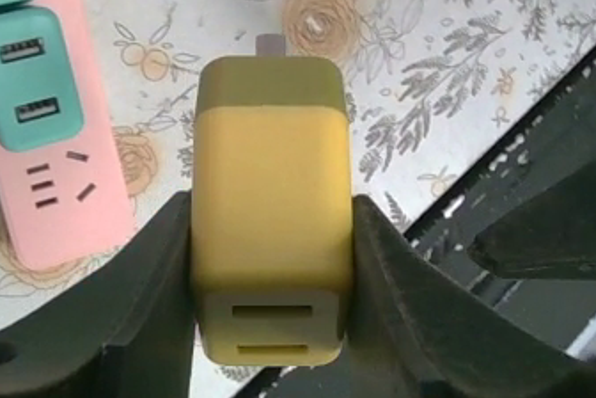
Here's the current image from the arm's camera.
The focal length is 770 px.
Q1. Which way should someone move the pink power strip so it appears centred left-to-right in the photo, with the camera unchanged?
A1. right

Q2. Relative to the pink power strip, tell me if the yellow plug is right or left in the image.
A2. right

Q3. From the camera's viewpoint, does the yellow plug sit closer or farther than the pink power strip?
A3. closer

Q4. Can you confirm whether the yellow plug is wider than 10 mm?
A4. yep

